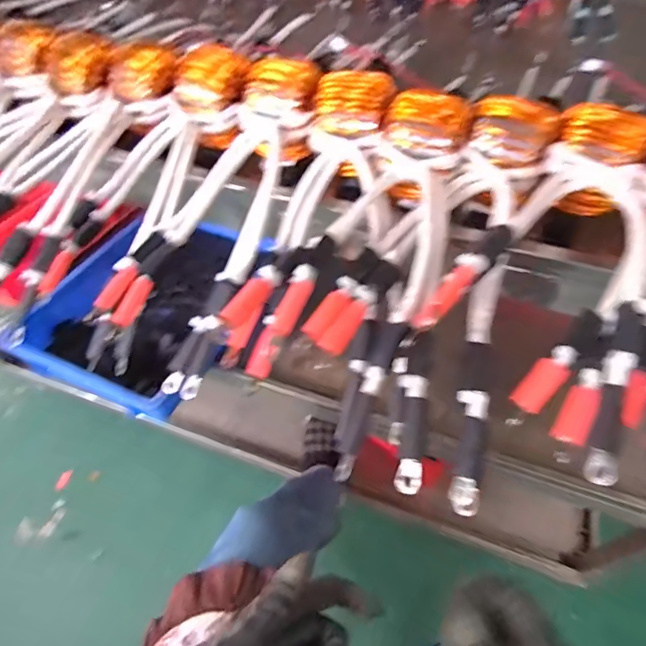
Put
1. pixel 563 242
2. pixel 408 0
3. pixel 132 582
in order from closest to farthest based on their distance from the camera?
pixel 563 242
pixel 408 0
pixel 132 582

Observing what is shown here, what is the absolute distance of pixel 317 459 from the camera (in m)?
1.02

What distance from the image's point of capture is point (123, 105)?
1.431 feet

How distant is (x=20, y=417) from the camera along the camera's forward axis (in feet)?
4.44

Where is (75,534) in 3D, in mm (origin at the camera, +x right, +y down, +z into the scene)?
(-595, 508, 1170)

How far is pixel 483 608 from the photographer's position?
0.29m

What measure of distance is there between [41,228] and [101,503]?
1.03 metres

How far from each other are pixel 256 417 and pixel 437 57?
84.3 centimetres

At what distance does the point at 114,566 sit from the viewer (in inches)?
44.44

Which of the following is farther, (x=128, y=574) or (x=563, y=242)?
(x=128, y=574)

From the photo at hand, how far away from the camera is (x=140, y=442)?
1.27 meters

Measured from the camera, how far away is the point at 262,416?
1145 mm

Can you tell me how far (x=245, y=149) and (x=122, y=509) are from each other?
1091mm

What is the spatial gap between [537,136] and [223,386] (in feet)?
3.05

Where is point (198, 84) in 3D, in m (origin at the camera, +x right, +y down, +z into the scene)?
(-0.116, -0.224, 0.437)

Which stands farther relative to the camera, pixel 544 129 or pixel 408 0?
pixel 408 0

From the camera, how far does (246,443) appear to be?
45.15 inches

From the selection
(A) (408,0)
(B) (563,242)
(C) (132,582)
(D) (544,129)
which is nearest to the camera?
(D) (544,129)

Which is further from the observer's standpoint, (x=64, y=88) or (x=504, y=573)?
(x=504, y=573)

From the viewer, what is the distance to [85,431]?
1323mm

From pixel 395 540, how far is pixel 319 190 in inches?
38.21

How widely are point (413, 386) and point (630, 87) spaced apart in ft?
1.30

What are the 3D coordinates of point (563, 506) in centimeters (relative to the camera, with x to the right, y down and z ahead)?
(51.9, 39.5, 102.5)
